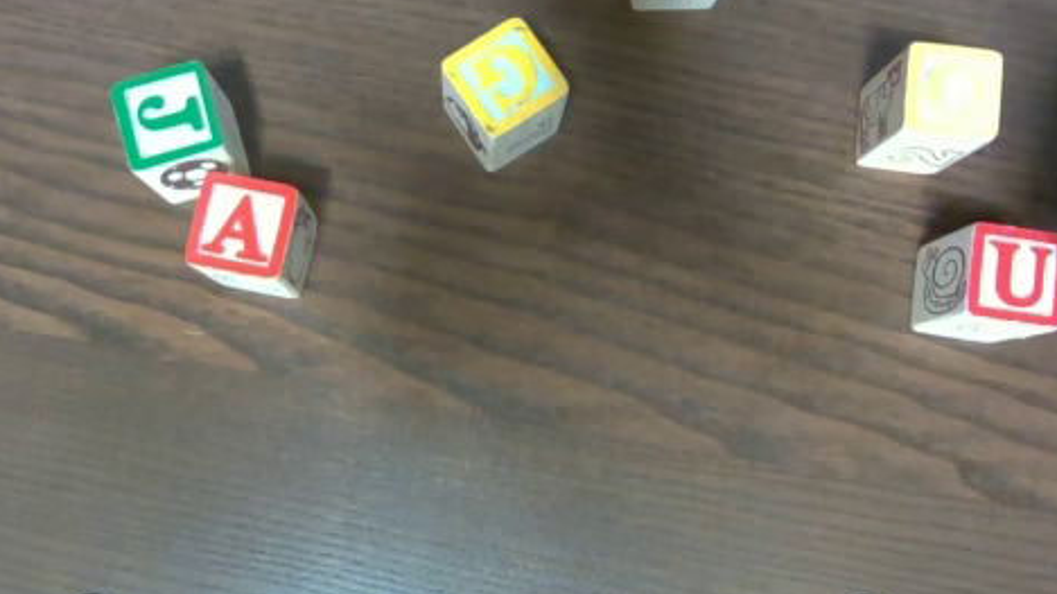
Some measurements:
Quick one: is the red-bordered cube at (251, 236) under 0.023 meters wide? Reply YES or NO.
NO
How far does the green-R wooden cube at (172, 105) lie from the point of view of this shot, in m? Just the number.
0.226
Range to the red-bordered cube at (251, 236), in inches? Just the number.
8.8
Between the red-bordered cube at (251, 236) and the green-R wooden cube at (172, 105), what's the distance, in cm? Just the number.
4.9
